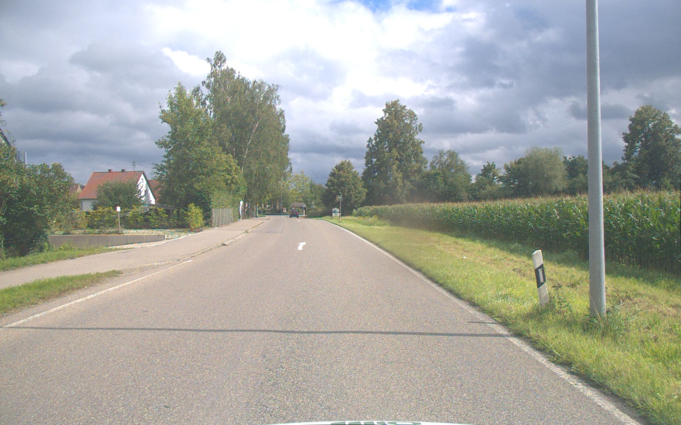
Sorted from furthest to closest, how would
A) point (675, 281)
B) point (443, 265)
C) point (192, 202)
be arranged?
1. point (192, 202)
2. point (443, 265)
3. point (675, 281)

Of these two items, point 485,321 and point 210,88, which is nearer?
point 485,321

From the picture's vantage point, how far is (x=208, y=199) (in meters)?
38.5

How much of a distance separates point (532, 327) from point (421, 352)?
1835 mm

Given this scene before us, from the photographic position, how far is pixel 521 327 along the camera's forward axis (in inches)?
293

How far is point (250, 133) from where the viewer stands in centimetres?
6600

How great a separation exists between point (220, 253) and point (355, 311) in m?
12.6

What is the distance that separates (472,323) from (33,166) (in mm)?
19269

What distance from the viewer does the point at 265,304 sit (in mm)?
9387

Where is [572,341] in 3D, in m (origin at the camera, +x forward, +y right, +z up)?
(6.32, 2.49, -1.39)

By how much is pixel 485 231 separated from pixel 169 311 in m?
24.3

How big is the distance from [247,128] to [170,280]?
55.9 m

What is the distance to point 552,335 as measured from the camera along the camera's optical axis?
22.0ft

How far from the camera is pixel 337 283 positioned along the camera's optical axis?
12.2 meters

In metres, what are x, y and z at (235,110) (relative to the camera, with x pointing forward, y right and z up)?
(65.43, -12.62, 10.77)

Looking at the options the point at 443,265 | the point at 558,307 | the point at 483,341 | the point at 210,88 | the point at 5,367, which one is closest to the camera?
the point at 5,367

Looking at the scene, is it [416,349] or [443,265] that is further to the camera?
[443,265]

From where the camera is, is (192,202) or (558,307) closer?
(558,307)

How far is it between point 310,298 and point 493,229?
20651 millimetres

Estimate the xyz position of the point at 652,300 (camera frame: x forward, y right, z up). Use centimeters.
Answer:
(1028, 550, -157)

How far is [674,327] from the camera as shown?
7540 millimetres

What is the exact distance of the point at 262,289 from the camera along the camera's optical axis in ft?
36.8

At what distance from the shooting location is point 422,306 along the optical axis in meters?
9.26
